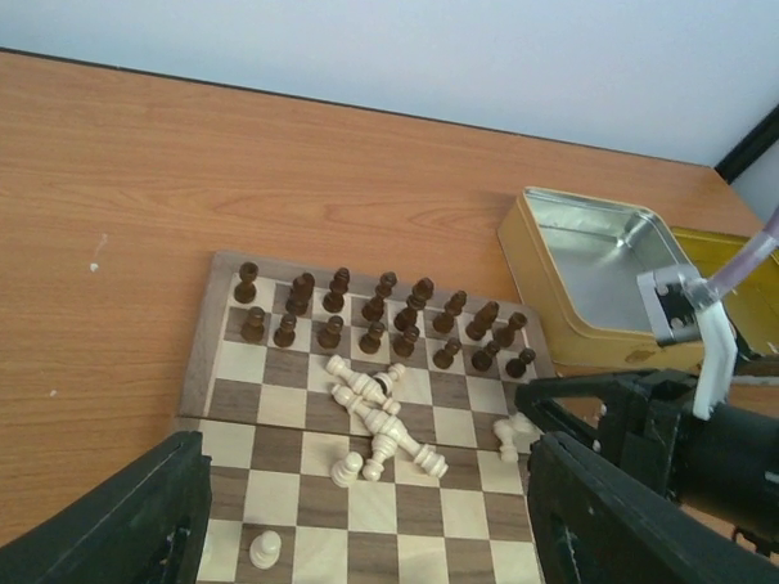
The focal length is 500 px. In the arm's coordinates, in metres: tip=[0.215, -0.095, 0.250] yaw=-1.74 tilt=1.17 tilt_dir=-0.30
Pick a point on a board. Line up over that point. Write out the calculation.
Board: at (406, 530)
Where the gripper would land: below the picture
Offset right in the picture ≈ 0.087 m
Offset up in the picture ≈ 0.051 m
Picture right, in the arm's axes = (cos(yaw), sin(yaw)) = (cos(-1.74), sin(-1.74)) = (-0.168, -0.986)
Picture up, in the arm's axes = (-sin(yaw), cos(yaw)) = (0.986, -0.168)
Move = offset right × picture right + offset up × picture up = 0.087 × (-0.168, -0.986) + 0.051 × (0.986, -0.168) = (0.036, -0.094) m
Target = tip + move = (0.215, -0.095) + (0.036, -0.094) = (0.251, -0.189) m
Length of the move = √(0.036² + (-0.094)²) = 0.101 m
Lined up to begin with (within 0.02 m)? 0.101 ≥ 0.02, so no
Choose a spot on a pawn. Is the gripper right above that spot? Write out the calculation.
Pawn: at (442, 358)
Where the gripper would land: below the picture
Offset right in the picture ≈ 0.118 m
Offset up in the picture ≈ 0.172 m
Picture right, in the arm's axes = (cos(yaw), sin(yaw)) = (cos(-1.74), sin(-1.74)) = (-0.168, -0.986)
Picture up, in the arm's axes = (-sin(yaw), cos(yaw)) = (0.986, -0.168)
Move = offset right × picture right + offset up × picture up = 0.118 × (-0.168, -0.986) + 0.172 × (0.986, -0.168) = (0.150, -0.145) m
Target = tip + move = (0.215, -0.095) + (0.150, -0.145) = (0.365, -0.240) m
Length of the move = √(0.150² + (-0.145)²) = 0.209 m
Lined up (within 0.02 m)? 0.209 ≥ 0.02, so no
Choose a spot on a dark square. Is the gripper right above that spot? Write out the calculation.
Dark square: at (417, 504)
Where the gripper would land: below the picture
Offset right in the picture ≈ 0.094 m
Offset up in the picture ≈ 0.067 m
Picture right, in the arm's axes = (cos(yaw), sin(yaw)) = (cos(-1.74), sin(-1.74)) = (-0.168, -0.986)
Picture up, in the arm's axes = (-sin(yaw), cos(yaw)) = (0.986, -0.168)
Move = offset right × picture right + offset up × picture up = 0.094 × (-0.168, -0.986) + 0.067 × (0.986, -0.168) = (0.050, -0.104) m
Target = tip + move = (0.215, -0.095) + (0.050, -0.104) = (0.265, -0.199) m
Length of the move = √(0.050² + (-0.104)²) = 0.115 m
Lined up (within 0.02 m)? 0.115 ≥ 0.02, so no
